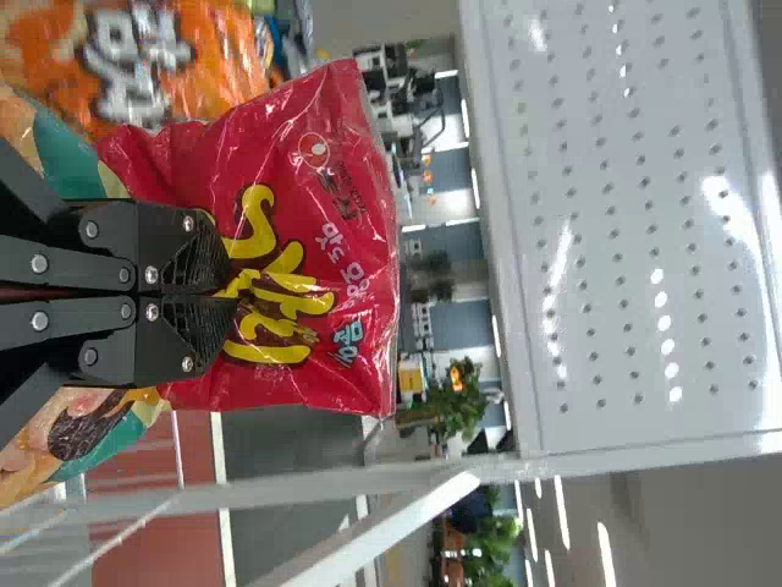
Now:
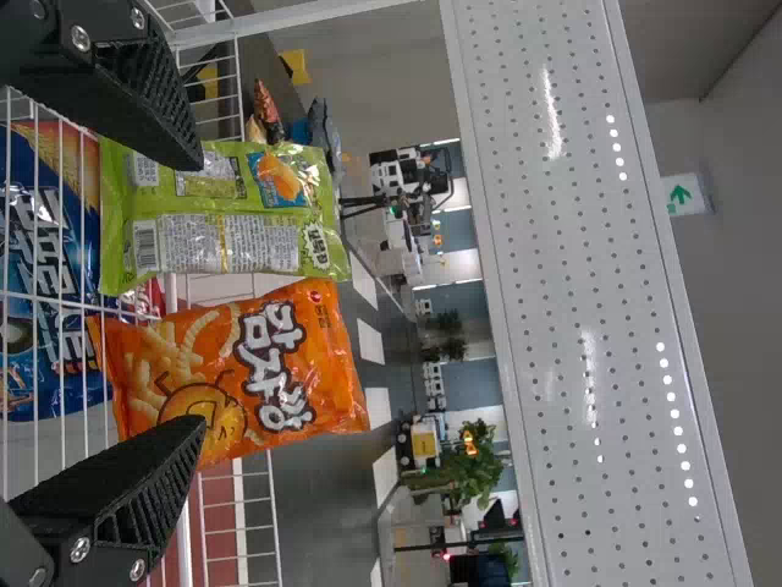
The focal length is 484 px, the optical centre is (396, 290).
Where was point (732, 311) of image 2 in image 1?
hidden
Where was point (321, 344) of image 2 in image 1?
[223, 76]
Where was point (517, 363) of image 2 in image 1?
[499, 108]
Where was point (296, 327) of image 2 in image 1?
[182, 43]
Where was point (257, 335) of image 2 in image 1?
[118, 41]
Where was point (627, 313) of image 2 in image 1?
[657, 37]
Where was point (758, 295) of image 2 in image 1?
hidden
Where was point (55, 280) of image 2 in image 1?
out of view
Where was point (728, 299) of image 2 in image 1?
hidden
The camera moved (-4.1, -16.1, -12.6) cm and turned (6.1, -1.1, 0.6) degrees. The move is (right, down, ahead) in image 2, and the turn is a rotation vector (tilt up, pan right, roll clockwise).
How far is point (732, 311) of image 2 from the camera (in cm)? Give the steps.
Match in image 1: hidden, so can't triangulate
Estimated depth ≈ 242.1 cm
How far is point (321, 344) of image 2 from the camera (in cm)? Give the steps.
Match in image 1: (223, 76)
Lens distortion: small
Without the rotation = (223, 76) rotated by (-6.1, 1.1, -0.6) degrees = (238, 138)
Shift in y = 138 − 344 = -206 px
Pixels from centre = 138 − 290 = -152 px
Depth = (focal length × move down − pixels from centre × move ahead) / shift = (484 × (-16.1) − (-152) × (-12.6)) / (-206) = (-7792.4 − 1915.2) / (-206) = -9707.6 / (-206) = 47.1 cm
